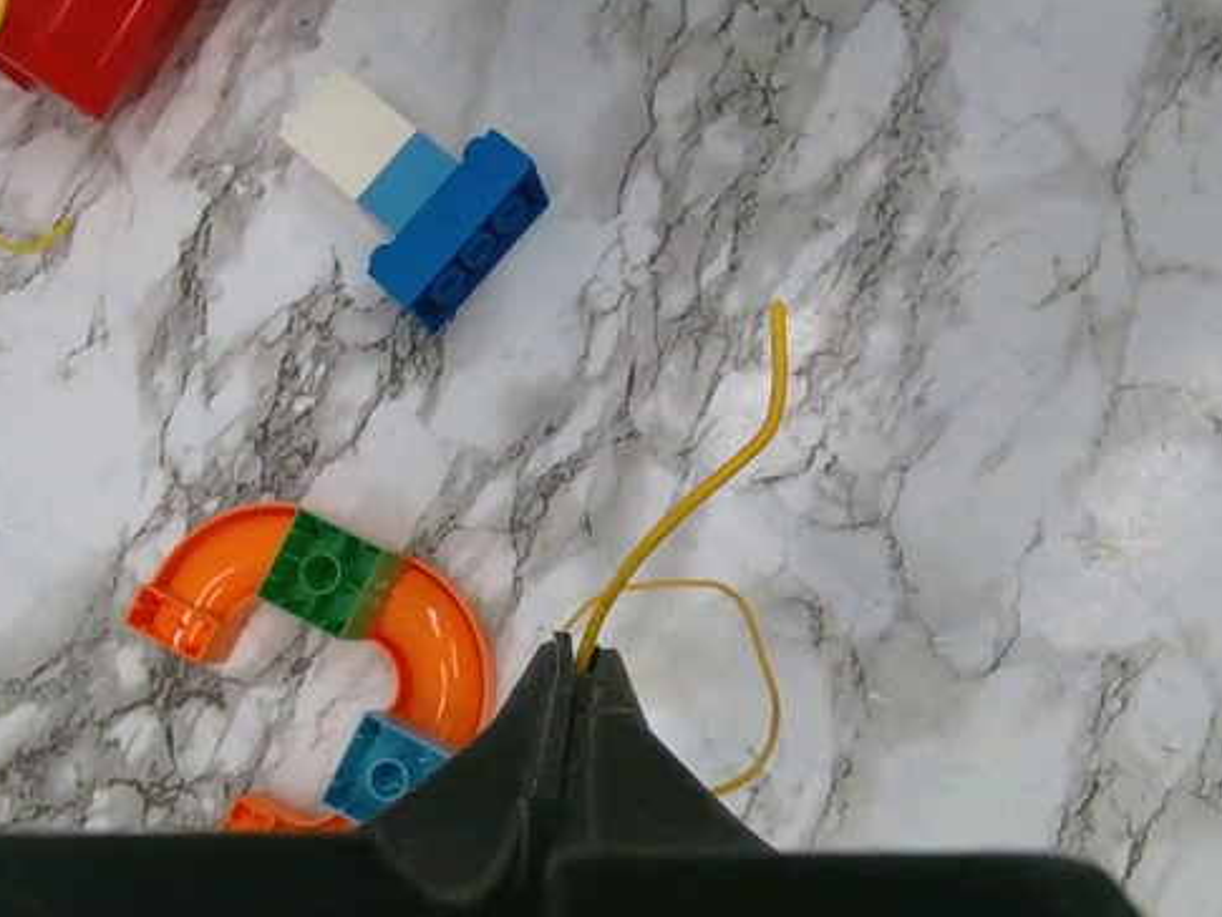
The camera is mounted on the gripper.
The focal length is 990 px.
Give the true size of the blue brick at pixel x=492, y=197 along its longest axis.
6.3 centimetres
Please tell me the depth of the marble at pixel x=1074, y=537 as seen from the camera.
32.6 centimetres
